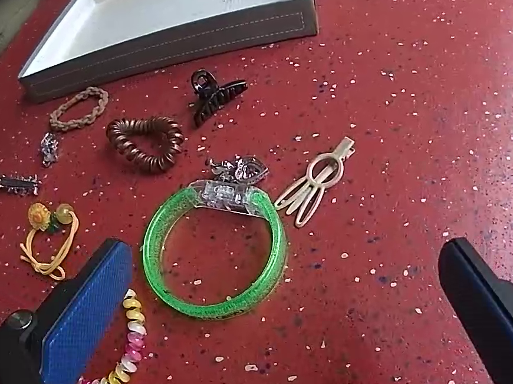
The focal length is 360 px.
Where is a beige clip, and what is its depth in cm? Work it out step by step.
Pixel: (321, 180)
Opposite edges: (288, 214), (353, 141)
Size in the image = √((353 - 288)² + (214 - 141)²) = 98 px
True size ≈ 5.3 cm
Depth = focal length × true size / size in the image = 360 × 5.3 / 98 = 19.5 cm
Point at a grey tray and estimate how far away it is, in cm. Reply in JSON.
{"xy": [176, 49], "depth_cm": 28.2}
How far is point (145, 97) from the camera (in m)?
0.275
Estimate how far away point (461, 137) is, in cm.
19.6
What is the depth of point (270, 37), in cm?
28.1
